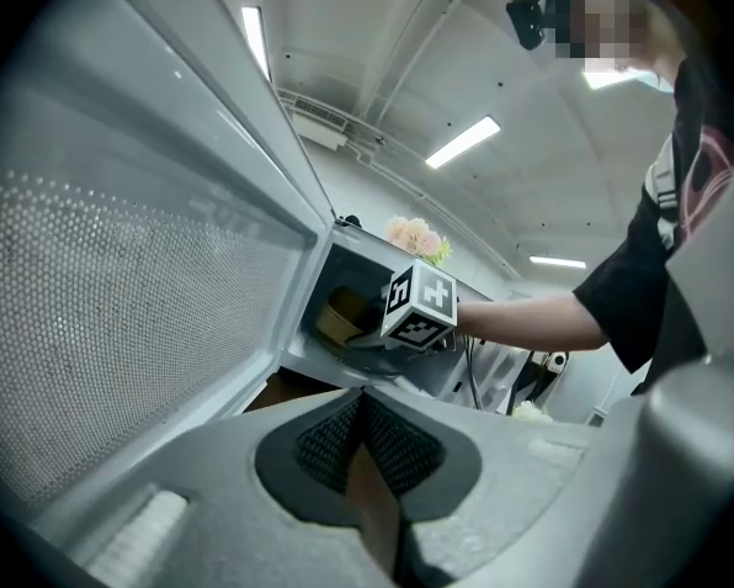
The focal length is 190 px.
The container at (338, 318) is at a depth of 32.8 cm.
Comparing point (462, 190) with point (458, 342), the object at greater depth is point (462, 190).
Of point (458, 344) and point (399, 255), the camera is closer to point (399, 255).
